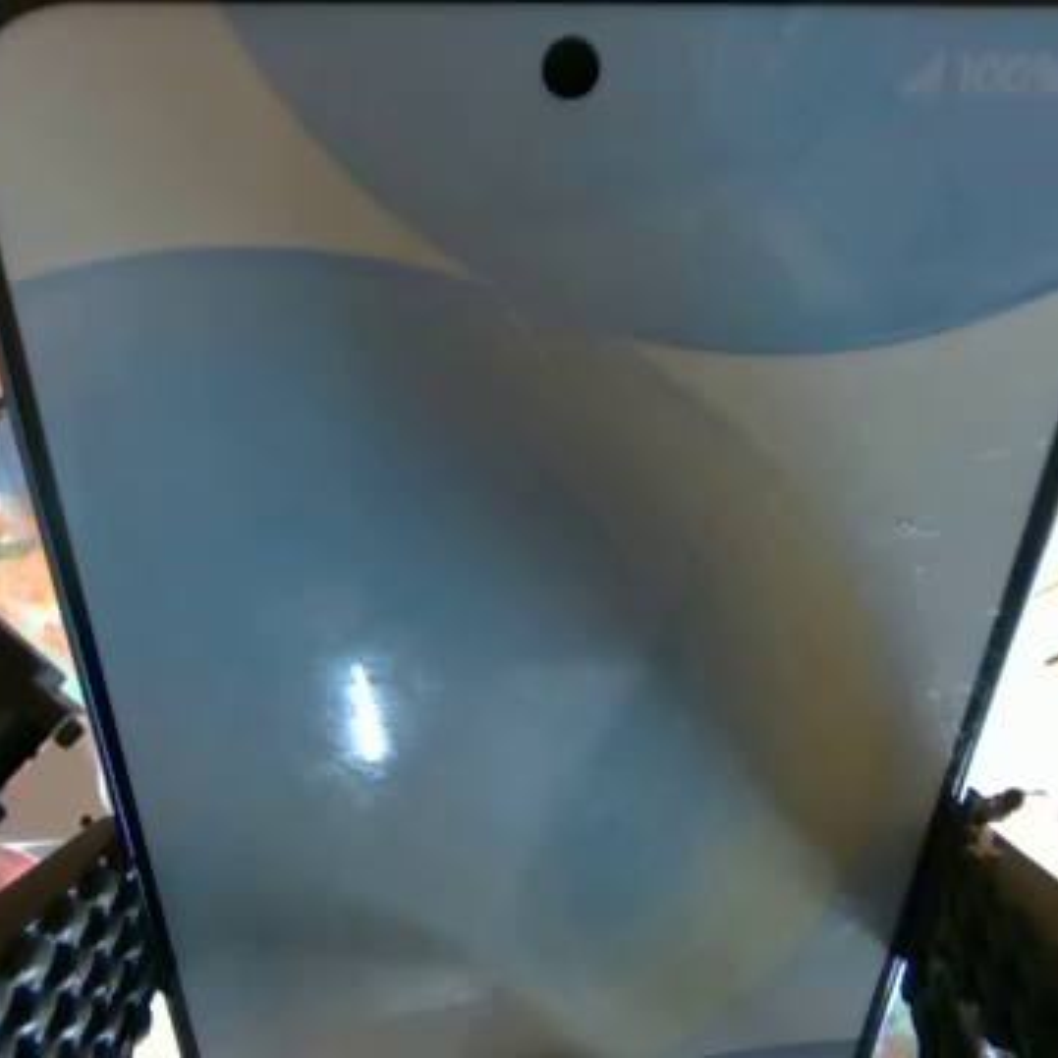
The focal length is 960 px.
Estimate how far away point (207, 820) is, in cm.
8.5
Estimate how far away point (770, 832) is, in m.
0.09
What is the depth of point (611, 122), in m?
0.06
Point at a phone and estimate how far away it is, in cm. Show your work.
Position in the image: (555, 319)
Endpoints: (43, 529), (1048, 526)
Size in the image = √((1048 − 43)² + (529 − 526)²) = 1005 px
Actual size ≈ 7.6 cm
Depth = focal length × actual size / size in the image = 960 × 7.6 / 1005 = 7.3 cm
